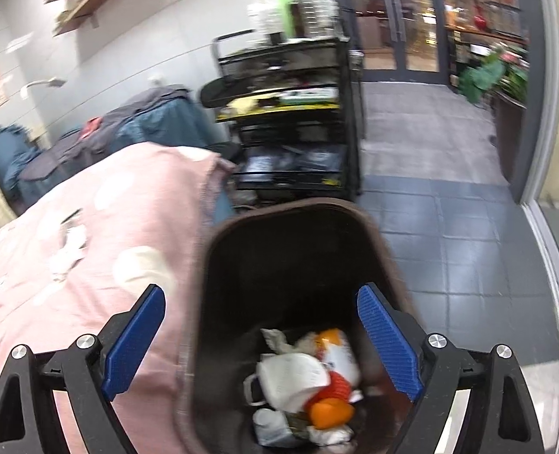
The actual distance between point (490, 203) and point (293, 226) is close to 138.2cm.
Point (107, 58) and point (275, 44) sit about 139.2cm from each other.
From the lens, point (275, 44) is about 59.7cm away.
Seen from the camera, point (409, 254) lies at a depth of 103.4cm.
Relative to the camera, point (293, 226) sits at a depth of 34.7cm.
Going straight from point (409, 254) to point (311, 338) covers 76.6cm.
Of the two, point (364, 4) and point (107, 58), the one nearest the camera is point (107, 58).
